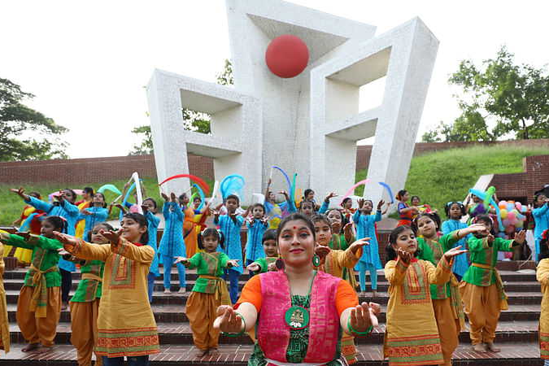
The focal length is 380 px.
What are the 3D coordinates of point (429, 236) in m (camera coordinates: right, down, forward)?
(1.53, 0.53, 3.74)

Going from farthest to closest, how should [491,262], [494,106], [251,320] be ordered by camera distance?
[494,106], [491,262], [251,320]

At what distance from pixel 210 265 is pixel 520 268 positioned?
6.44 m

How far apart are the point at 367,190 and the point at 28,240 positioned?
9.31m

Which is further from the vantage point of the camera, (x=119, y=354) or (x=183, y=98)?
(x=183, y=98)

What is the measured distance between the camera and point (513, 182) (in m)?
13.8

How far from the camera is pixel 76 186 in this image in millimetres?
19942

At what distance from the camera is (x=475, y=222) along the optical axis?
4.02 meters

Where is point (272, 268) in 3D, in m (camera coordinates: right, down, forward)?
(-0.01, 0.62, 2.70)

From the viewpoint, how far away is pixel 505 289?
625cm

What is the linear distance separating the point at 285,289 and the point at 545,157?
1602 centimetres

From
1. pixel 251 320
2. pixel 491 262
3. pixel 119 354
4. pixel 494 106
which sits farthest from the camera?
pixel 494 106

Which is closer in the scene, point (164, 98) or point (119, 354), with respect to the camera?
point (119, 354)

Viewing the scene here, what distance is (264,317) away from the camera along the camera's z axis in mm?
1691

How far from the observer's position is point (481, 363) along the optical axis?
3925 mm

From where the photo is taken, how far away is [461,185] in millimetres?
15697

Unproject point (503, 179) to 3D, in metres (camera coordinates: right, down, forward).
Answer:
(8.25, -0.13, 13.74)

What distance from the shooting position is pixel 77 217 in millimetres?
5958

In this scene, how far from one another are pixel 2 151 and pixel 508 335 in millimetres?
28958

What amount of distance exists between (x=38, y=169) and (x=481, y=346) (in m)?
21.8

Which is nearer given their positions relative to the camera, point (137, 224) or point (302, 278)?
point (302, 278)

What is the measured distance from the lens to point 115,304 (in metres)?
2.90

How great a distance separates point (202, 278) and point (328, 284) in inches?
108
